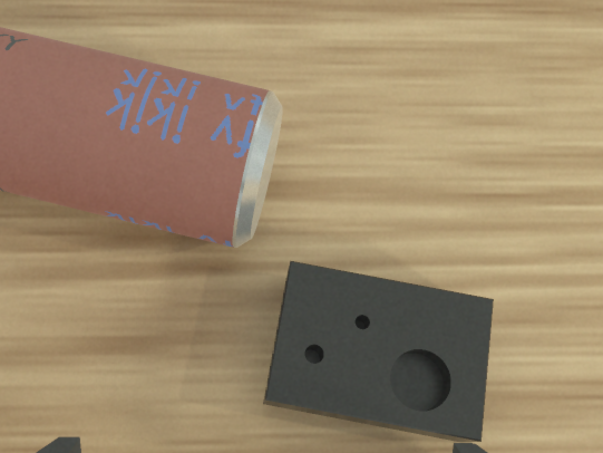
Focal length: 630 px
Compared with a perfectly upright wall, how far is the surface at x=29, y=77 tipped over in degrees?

90 degrees

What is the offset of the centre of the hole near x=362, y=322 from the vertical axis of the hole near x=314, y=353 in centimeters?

1.9 cm

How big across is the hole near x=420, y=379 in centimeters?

2.0 cm

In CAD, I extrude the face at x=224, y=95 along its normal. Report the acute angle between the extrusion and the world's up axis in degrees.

25 degrees

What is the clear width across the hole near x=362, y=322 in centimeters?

0.5 cm

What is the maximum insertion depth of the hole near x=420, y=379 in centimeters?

0.8 cm

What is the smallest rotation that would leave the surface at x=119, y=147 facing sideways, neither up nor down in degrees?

59 degrees

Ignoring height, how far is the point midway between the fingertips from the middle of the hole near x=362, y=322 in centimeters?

5.5 cm

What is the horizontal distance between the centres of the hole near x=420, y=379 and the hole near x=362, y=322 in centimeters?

2.6 cm

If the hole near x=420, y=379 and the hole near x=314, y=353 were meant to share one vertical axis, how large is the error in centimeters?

3.5 cm

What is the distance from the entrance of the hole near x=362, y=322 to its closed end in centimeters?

0.9 cm

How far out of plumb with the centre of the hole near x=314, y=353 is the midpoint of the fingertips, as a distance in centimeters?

3.7 cm

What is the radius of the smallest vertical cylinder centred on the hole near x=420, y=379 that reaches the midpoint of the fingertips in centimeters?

5.8 cm

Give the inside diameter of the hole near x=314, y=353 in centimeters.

0.6 cm

